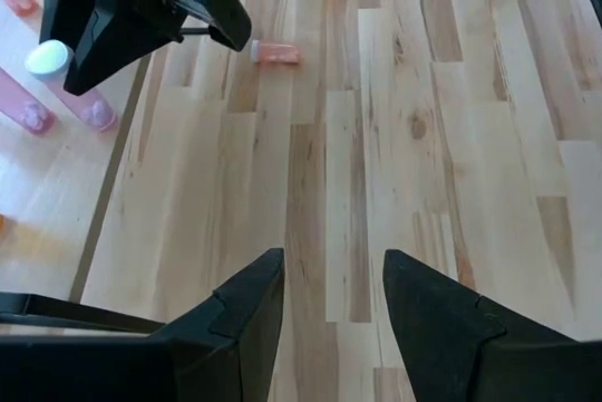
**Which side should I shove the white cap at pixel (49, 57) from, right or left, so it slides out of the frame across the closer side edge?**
right

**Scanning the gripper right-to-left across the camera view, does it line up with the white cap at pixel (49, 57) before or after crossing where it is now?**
after

